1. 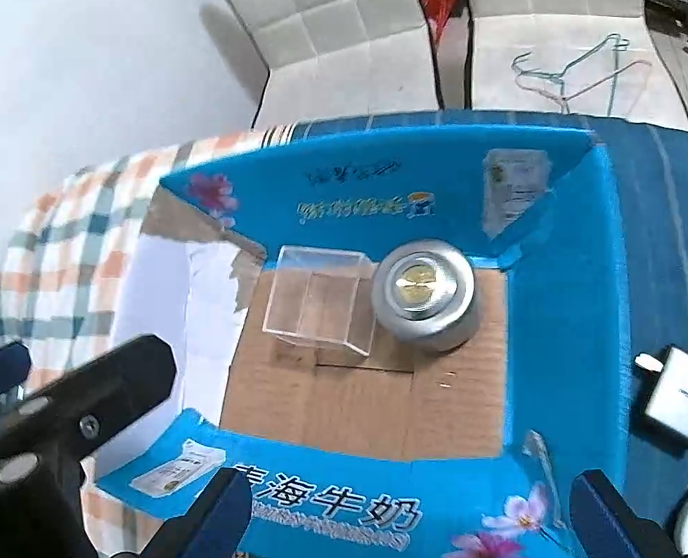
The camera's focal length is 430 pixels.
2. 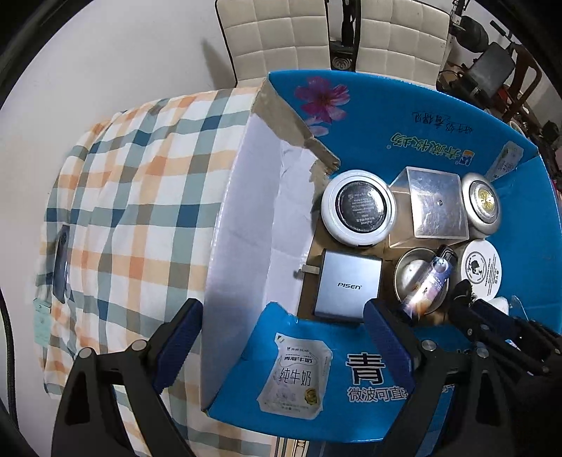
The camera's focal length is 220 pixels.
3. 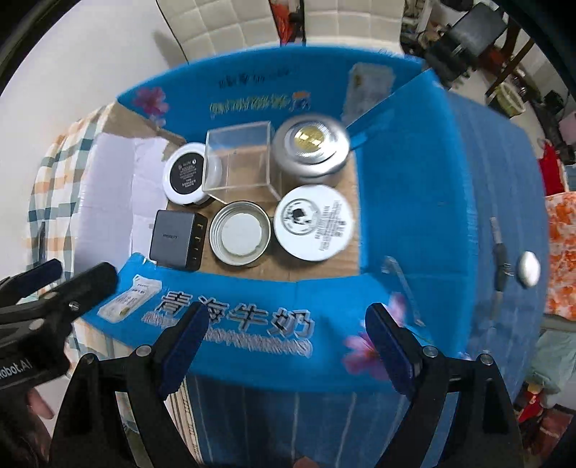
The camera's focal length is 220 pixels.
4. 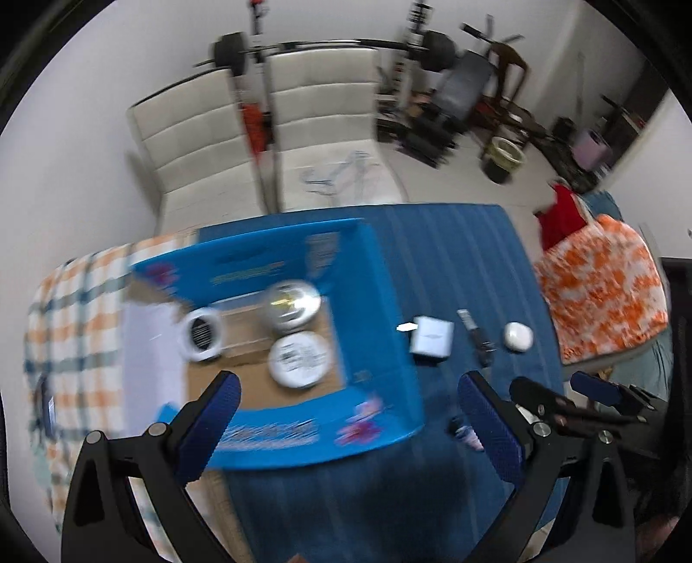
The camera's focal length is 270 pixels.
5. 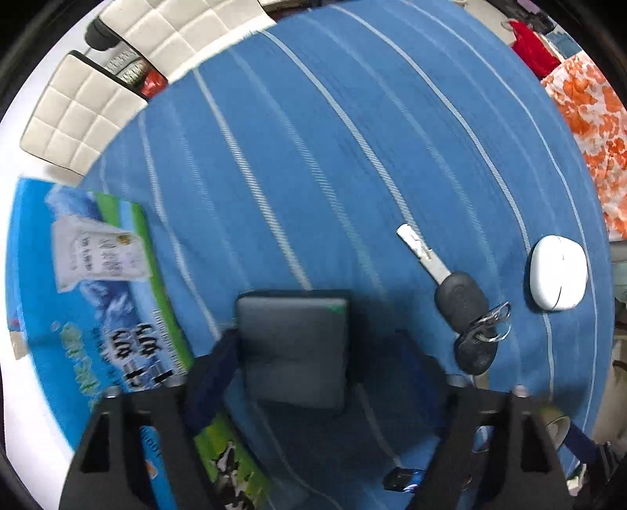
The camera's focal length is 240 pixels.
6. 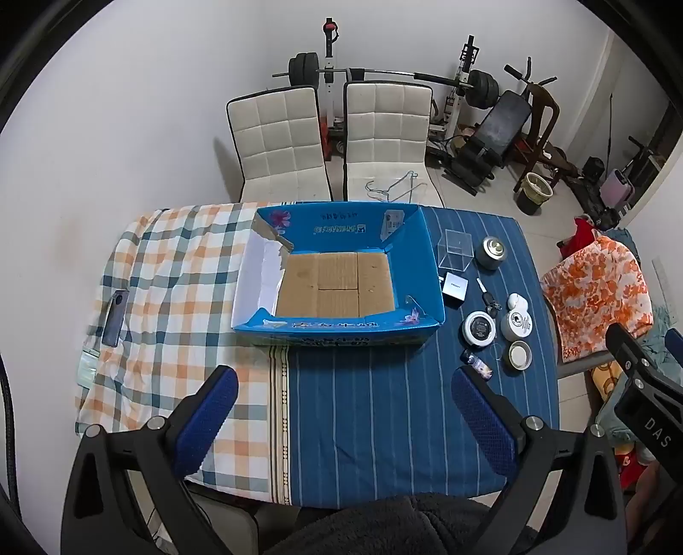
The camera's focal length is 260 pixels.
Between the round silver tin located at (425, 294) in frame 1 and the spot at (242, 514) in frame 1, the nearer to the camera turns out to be the spot at (242, 514) in frame 1.
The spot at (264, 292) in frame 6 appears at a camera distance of 51.6 cm.
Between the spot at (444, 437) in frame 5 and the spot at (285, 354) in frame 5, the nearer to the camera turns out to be the spot at (444, 437) in frame 5.
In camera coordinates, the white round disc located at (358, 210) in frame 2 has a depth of 18.9 cm.
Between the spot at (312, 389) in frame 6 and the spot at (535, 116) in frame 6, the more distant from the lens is the spot at (535, 116) in frame 6.
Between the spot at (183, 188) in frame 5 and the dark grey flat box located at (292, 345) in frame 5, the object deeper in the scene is the spot at (183, 188) in frame 5.
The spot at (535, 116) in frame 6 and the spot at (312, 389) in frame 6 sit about 224.9 cm from each other.
